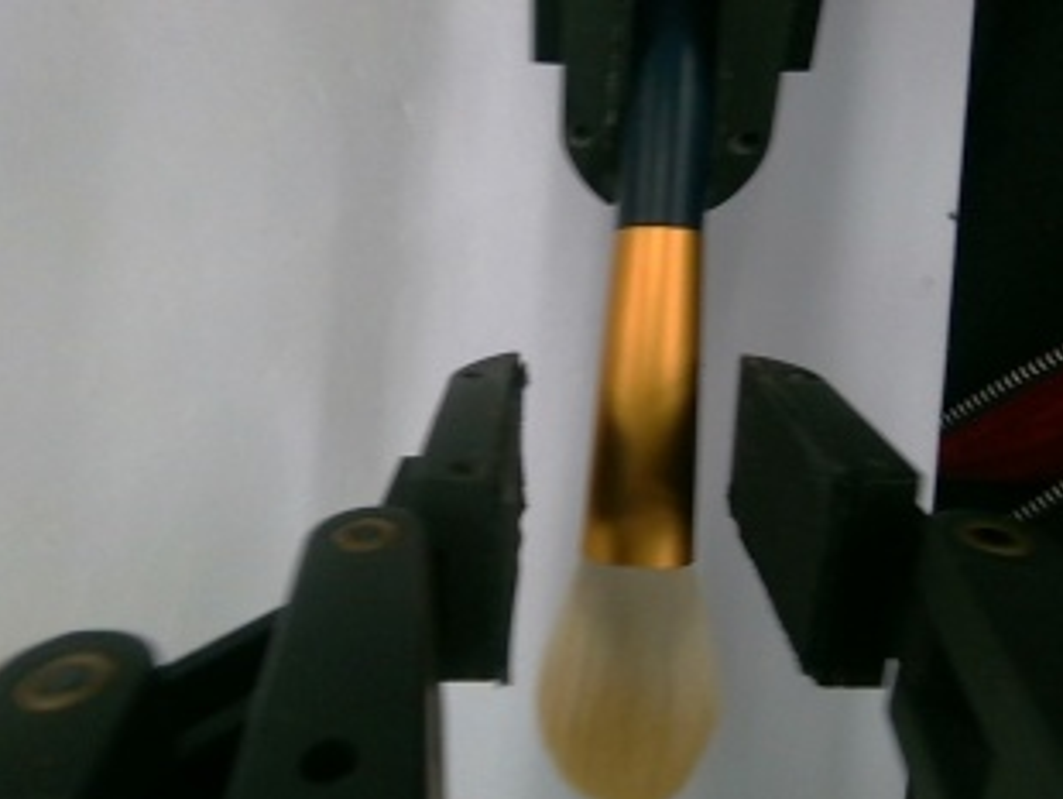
> Work out how far the gold ferrule at (642,461) is from the camera's viewpoint. No need to be exact. Spell it out.
Ten centimetres.
> How long is the gold ferrule at (642,461) physically? No need to be exact. Spell it out.
Five centimetres.
> Does a 3 centimetres opening suffice to grasp the gold ferrule at (642,461) across its width? True or false?
True.
